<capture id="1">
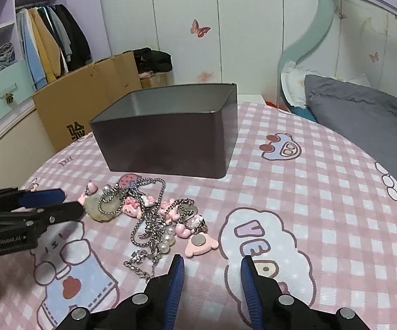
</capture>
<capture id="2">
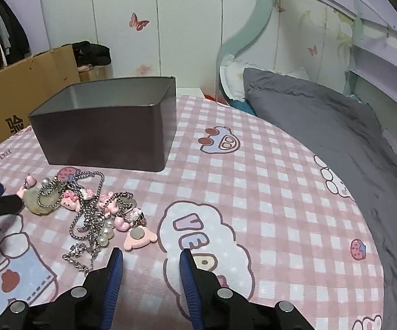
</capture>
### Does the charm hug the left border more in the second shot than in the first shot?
yes

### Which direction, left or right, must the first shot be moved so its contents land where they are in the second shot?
left

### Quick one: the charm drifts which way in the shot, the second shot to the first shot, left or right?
right

